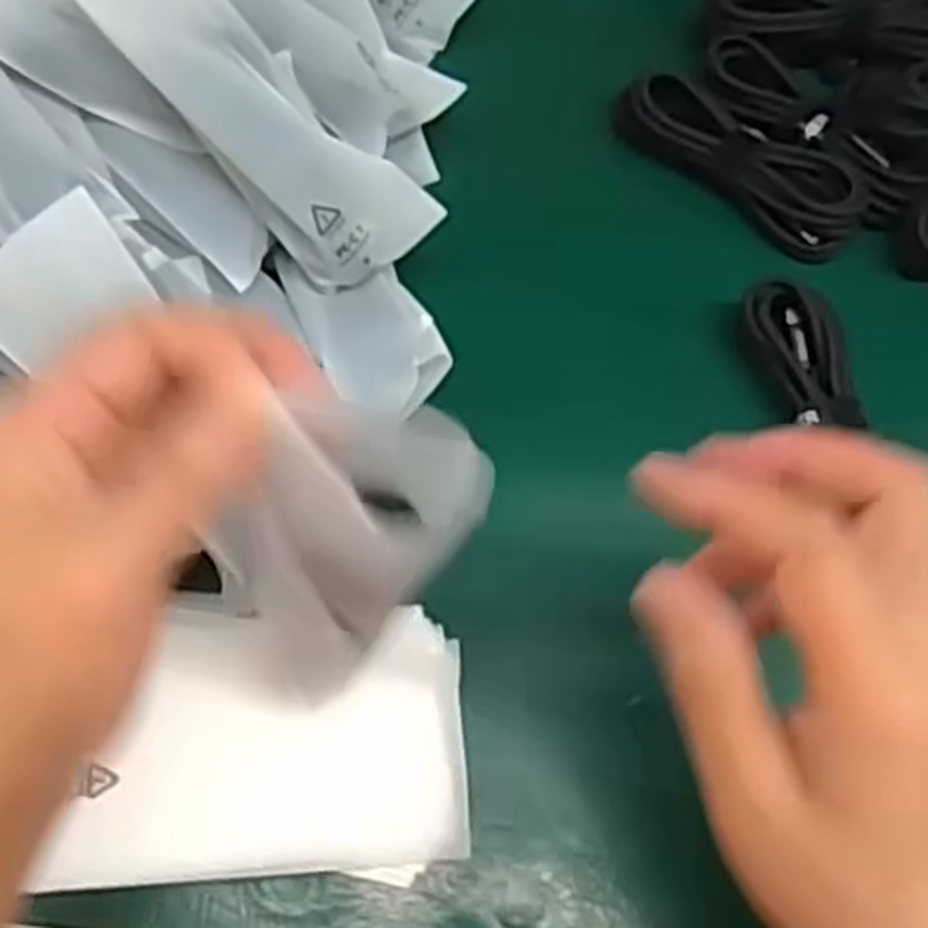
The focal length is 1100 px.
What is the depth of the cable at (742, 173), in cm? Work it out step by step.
Opposite edges: (632, 81), (852, 237)
Physical size ≈ 11.2 cm
Apparent size = √((852 − 632)² + (237 − 81)²) = 270 px
Depth = focal length × physical size ÷ apparent size = 1100 × 11.2 ÷ 270 = 45.6 cm
